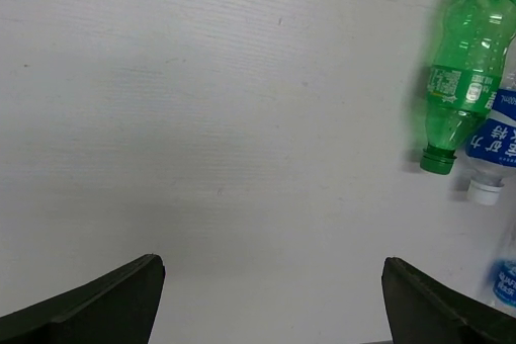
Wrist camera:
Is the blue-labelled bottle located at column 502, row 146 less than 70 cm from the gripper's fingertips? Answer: Yep
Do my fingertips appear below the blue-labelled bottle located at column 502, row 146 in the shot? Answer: Yep
